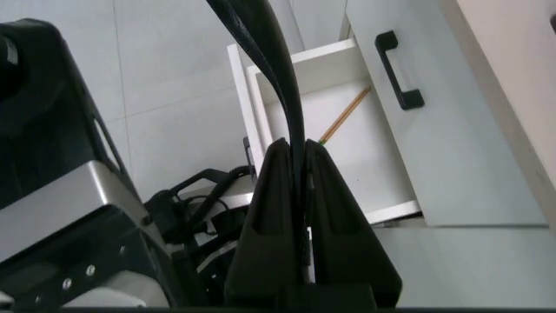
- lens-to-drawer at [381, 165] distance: 57 cm
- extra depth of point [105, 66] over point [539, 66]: 107 cm
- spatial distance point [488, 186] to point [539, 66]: 11 cm
